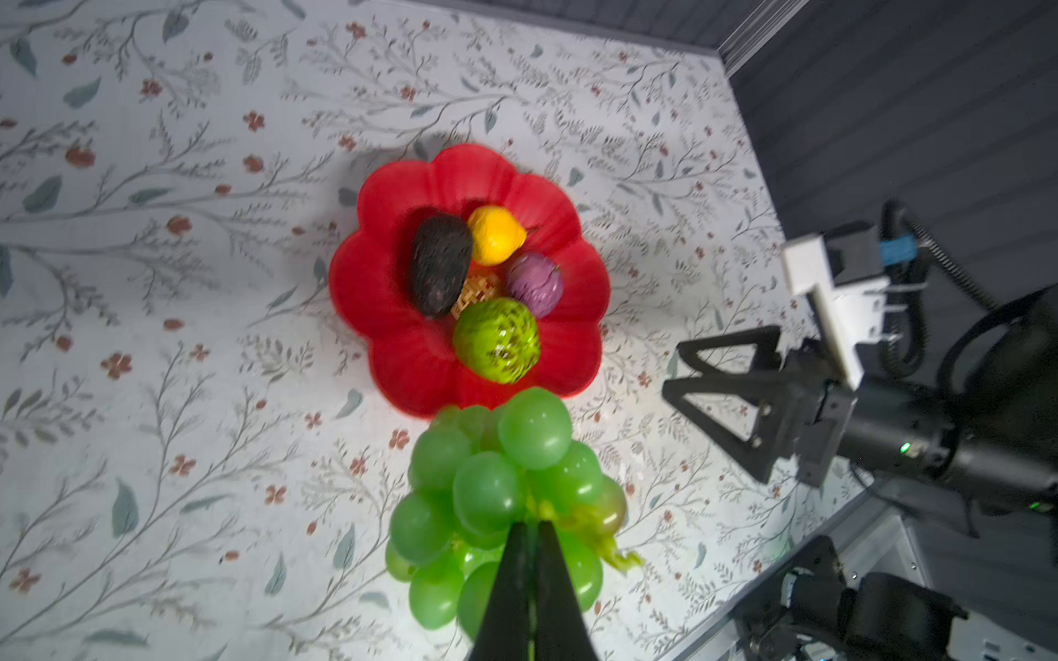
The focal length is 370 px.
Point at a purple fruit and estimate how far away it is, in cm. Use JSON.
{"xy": [534, 285], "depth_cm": 34.9}
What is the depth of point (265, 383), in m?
0.292
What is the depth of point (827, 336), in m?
0.232
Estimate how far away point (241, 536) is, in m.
0.267
